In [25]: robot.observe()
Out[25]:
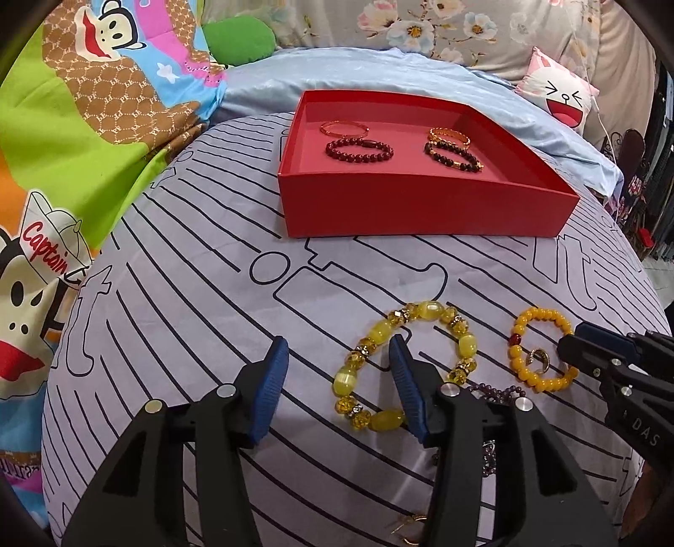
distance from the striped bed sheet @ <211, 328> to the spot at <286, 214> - 0.080 m.
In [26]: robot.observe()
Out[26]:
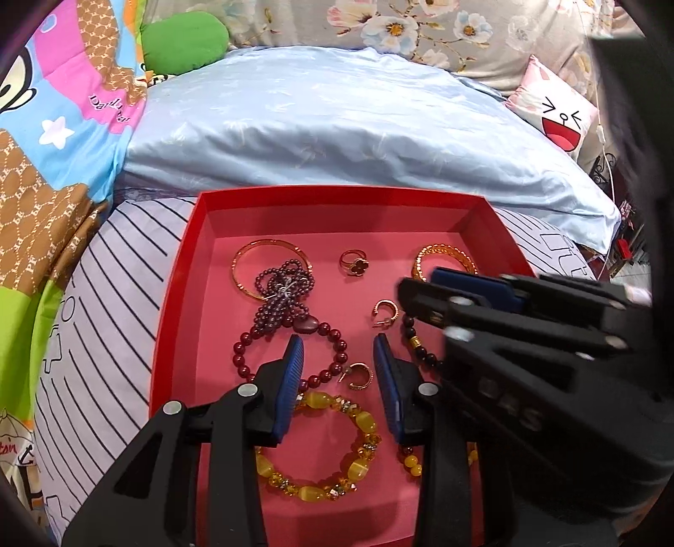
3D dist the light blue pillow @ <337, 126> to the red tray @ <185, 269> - 0.244 m.
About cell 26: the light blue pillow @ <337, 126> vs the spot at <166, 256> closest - The spot at <166, 256>.
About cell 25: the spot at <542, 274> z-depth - 0.154 m.
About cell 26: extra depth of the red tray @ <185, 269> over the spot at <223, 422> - 0.079 m.
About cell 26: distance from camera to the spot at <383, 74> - 0.557 m.
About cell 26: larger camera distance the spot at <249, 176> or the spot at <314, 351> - The spot at <249, 176>.
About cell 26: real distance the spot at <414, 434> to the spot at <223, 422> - 0.056 m.
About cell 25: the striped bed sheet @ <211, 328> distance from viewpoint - 0.129 m.
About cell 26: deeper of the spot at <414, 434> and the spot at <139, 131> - The spot at <139, 131>.
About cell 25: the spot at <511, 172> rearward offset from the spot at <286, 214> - 0.076 m.
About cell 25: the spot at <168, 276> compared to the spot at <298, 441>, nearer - The spot at <298, 441>.
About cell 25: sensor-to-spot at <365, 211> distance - 0.153 m.
